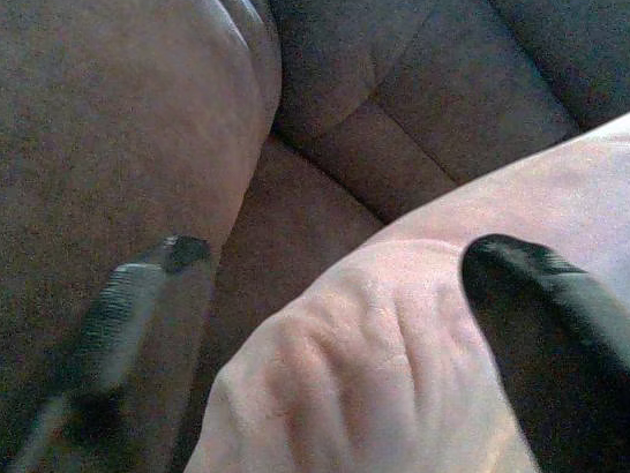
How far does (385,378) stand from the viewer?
0.124 m

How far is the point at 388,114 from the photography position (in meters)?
0.643

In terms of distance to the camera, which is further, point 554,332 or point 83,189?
point 83,189

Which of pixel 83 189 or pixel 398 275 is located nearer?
pixel 398 275

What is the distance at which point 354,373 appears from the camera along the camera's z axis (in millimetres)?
125

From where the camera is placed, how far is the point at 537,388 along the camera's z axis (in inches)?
2.95

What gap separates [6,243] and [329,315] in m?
0.148

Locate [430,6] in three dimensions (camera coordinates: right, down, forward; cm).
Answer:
(14.4, -28.4, 57.0)

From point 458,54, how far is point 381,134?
143 mm

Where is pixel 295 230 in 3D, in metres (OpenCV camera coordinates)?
(-0.022, -0.007, 0.556)

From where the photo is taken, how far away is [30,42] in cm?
23.4

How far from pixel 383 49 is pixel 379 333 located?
534mm

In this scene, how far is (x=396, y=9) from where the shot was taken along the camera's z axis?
56.1 cm

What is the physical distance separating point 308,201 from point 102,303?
54.2 centimetres

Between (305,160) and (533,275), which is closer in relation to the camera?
(533,275)

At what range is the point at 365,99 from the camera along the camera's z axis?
62.1cm

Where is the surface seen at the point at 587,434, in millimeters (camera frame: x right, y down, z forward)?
(37, 27, 64)

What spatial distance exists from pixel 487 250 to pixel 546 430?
0.037m

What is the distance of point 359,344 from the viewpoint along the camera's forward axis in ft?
0.433

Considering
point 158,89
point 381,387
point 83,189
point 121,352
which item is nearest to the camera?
point 121,352

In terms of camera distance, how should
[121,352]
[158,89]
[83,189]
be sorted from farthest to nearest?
1. [158,89]
2. [83,189]
3. [121,352]

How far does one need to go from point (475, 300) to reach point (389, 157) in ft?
1.963

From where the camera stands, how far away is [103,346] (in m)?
0.060
